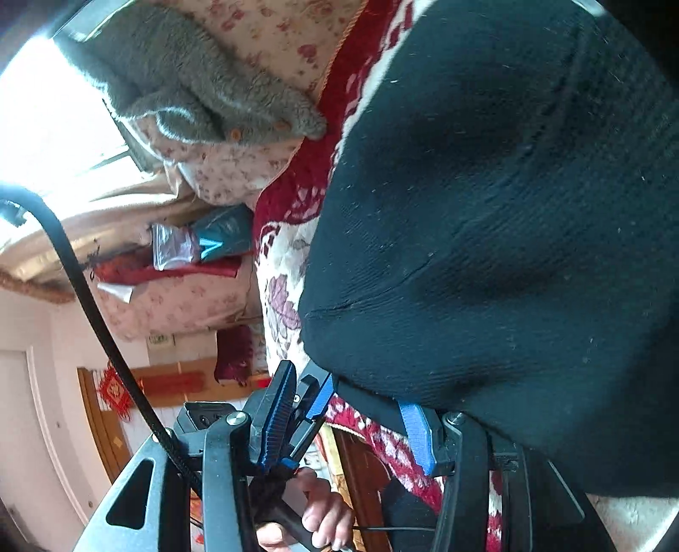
Is pixel 316,193 in front of pixel 355,468, as seen from the camera?
=> Yep
the depth at pixel 239,181 (centimeters)?
=> About 60.5 centimetres.
Tell me if pixel 244,440 is farther away than pixel 122,263.
=> Nope
